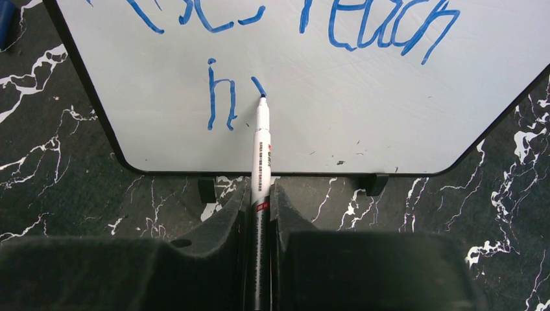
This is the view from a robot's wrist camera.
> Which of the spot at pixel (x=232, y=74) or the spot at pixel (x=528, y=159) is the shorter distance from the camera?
The spot at pixel (x=232, y=74).
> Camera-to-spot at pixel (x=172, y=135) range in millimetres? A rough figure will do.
204 mm.
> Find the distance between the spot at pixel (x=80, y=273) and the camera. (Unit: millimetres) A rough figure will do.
32 mm.
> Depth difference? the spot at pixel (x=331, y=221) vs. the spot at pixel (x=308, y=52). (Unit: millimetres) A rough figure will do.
121 mm.
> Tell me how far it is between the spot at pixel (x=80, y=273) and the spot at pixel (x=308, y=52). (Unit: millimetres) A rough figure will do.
157 mm.
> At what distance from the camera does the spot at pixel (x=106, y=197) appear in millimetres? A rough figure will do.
248 mm.
